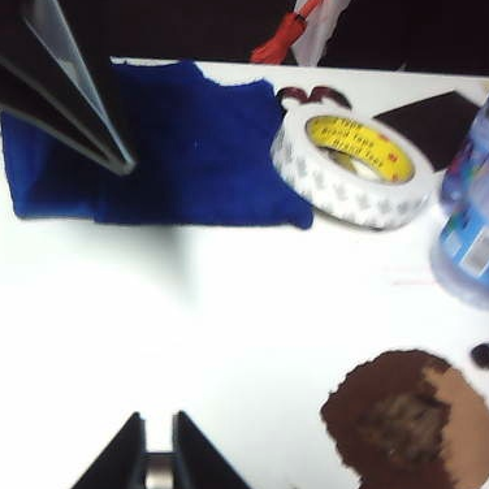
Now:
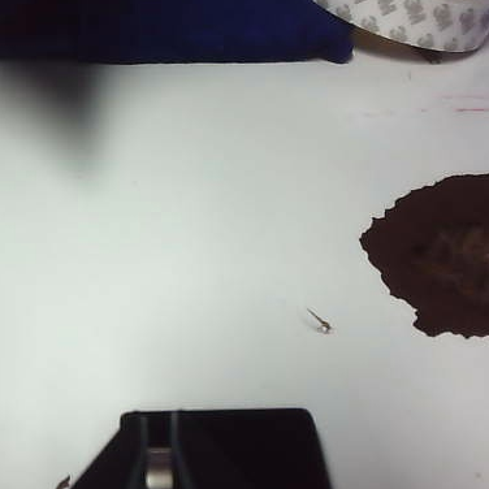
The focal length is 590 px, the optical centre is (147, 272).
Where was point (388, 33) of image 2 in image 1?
[341, 215]
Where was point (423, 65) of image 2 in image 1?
[368, 234]
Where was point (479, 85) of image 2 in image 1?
[411, 256]
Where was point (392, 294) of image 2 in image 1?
[343, 462]
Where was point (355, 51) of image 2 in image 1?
[316, 219]
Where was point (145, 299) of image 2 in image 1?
hidden
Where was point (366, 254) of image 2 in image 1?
[324, 425]
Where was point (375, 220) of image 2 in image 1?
[330, 394]
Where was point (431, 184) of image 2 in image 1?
[371, 359]
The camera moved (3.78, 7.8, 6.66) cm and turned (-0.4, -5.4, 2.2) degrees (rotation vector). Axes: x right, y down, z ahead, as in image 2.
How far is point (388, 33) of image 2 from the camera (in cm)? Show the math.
Same point in image 1: (341, 215)
Lens distortion: small
Corrected for the turn = (341, 215) rotated by (0.4, 5.4, -2.2) degrees = (402, 200)
Shift in y = 200 − 33 = 167 px
Pixels from centre = 200 − 272 = -72 px
Depth = (focal length × move down − pixels from centre × move ahead) ÷ shift = (590 × 7.8 − (-72) × 6.66) ÷ 167 = (4602 − (-479.52)) ÷ 167 = 5081.52 ÷ 167 = 30.4 cm
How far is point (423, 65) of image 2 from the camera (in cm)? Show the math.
Same point in image 1: (368, 234)
Lens distortion: small
Corrected for the turn = (368, 234) rotated by (0.4, 5.4, -2.2) degrees = (432, 218)
Shift in y = 218 − 65 = 153 px
Pixels from centre = 218 − 272 = -54 px
Depth = (focal length × move down − pixels from centre × move ahead) ÷ shift = (590 × 7.8 − (-54) × 6.66) ÷ 153 = (4602 − (-359.64)) ÷ 153 = 4961.64 ÷ 153 = 32.4 cm
